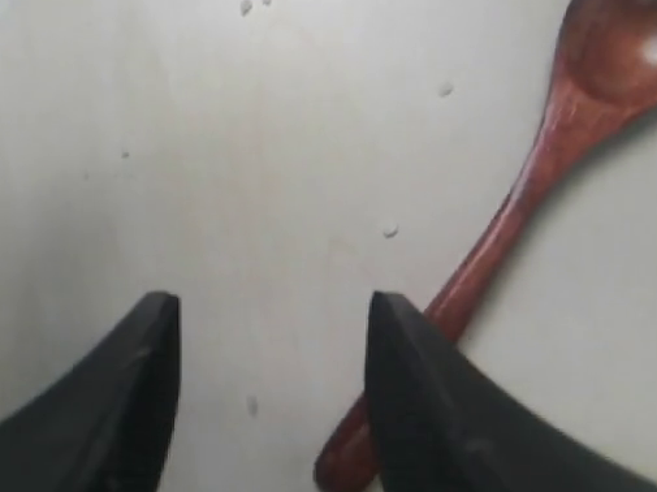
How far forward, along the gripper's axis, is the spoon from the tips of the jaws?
2.8 inches.

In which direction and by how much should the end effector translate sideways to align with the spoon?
Right: 3.7 inches.

